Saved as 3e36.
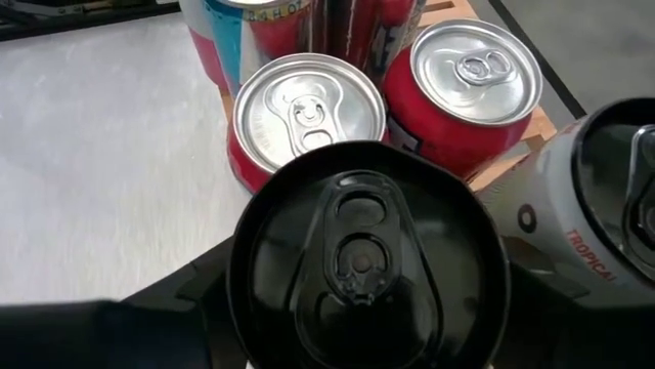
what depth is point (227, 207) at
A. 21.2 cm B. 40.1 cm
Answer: B
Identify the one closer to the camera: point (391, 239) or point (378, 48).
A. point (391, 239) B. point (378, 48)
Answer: A
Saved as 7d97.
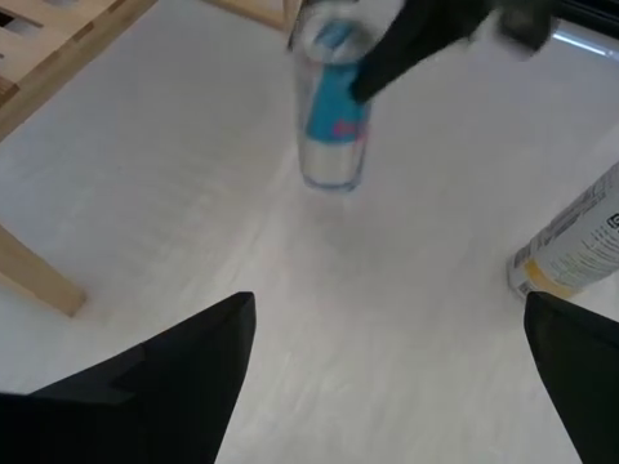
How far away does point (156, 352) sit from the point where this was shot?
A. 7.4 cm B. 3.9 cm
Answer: A
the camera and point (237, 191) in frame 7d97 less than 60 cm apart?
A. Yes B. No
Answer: A
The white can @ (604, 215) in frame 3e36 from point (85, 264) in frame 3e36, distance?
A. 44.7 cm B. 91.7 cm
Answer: A
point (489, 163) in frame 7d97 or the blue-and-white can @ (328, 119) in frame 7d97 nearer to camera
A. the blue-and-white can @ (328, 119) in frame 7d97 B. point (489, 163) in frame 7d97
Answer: A
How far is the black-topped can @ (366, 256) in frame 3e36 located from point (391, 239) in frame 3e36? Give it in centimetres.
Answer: 0.7 cm
